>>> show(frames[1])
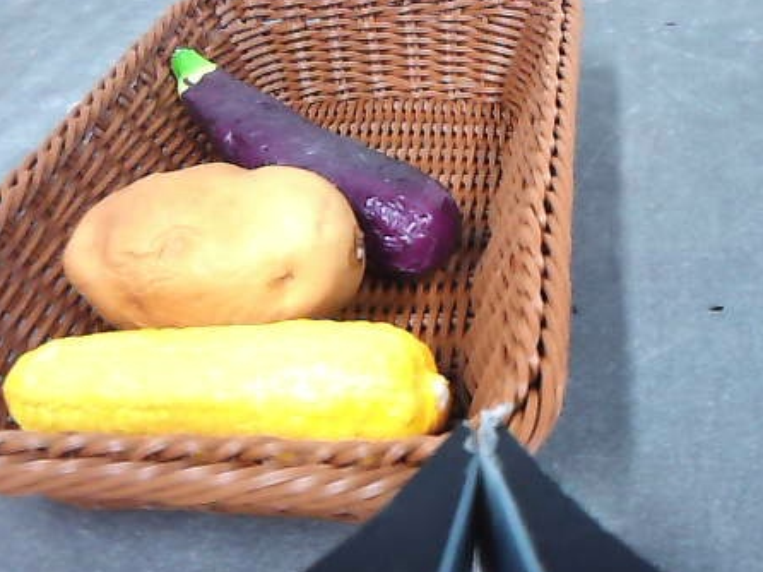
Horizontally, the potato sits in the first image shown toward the left.
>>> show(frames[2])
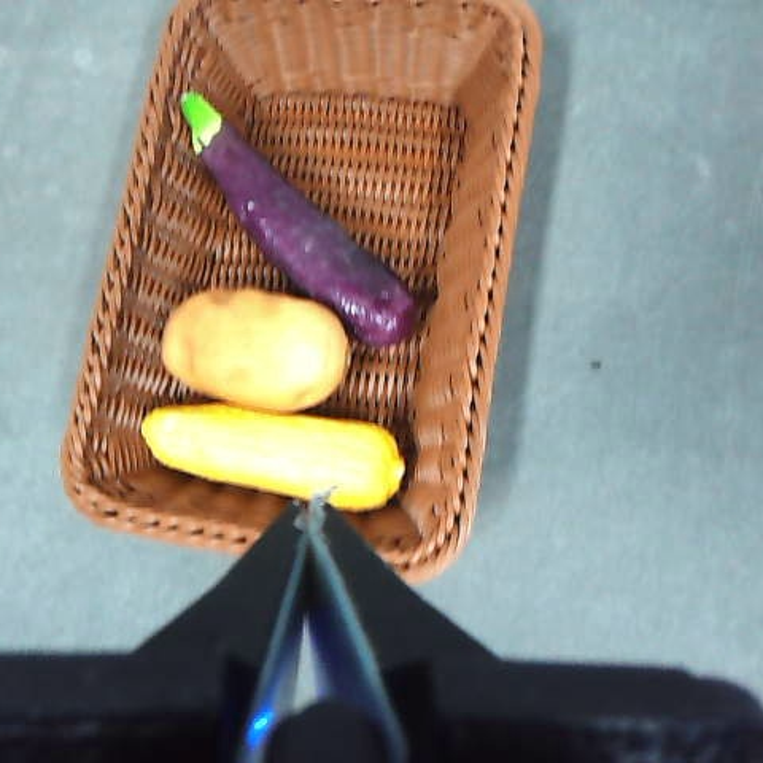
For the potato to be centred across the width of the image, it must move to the right.
